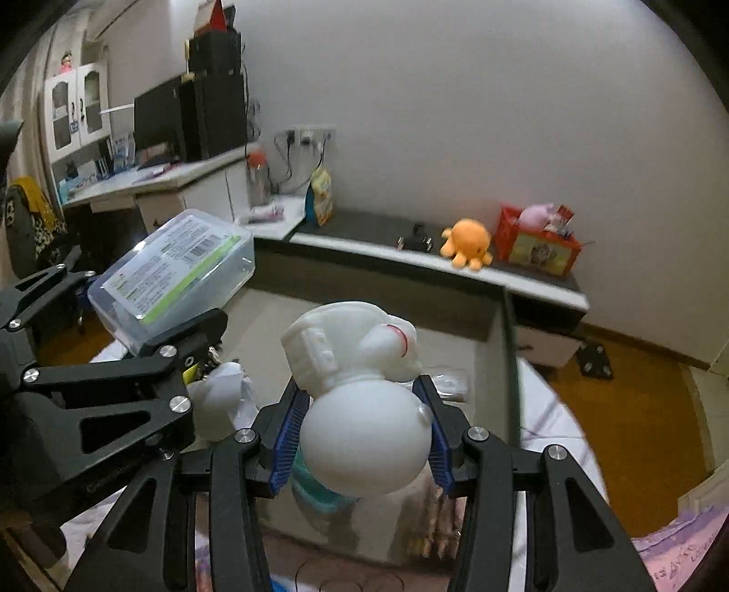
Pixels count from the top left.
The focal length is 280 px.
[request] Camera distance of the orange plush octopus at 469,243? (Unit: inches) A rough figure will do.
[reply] Around 34 in.
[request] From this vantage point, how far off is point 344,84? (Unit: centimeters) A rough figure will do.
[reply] Around 84 cm.
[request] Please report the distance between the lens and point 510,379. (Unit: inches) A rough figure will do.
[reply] Around 7 in.
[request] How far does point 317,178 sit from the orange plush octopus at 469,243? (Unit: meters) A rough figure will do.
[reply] Around 0.63 m.
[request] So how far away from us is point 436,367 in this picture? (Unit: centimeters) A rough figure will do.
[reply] Around 23 cm.
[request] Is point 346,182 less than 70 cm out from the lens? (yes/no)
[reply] No.
